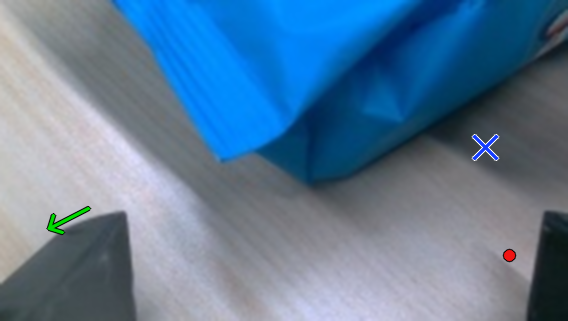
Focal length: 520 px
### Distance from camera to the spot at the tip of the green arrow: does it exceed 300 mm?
Nope.

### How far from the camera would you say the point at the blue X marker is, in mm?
123 mm.

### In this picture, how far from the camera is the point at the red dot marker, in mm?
108 mm.

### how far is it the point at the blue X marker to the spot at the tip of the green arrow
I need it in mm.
101 mm.

